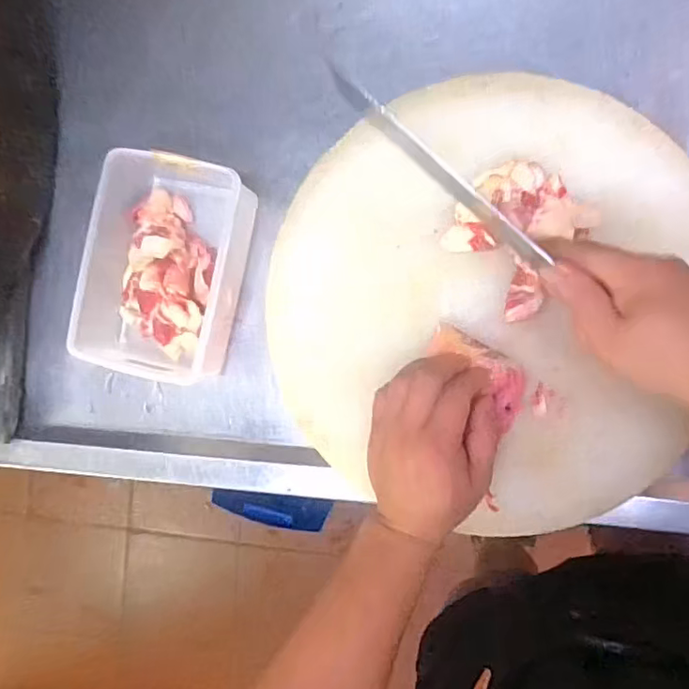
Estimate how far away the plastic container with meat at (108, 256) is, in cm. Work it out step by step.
Edges: (187, 157), (138, 377)
Actual span ≈ 21.8 cm
Apparent span = √((187 - 138)² + (377 - 157)²) = 225 px
Focal length ≈ 560 px
Distance = focal length · actual span / apparent span = 560 · 21.8 / 225 = 54.3 cm
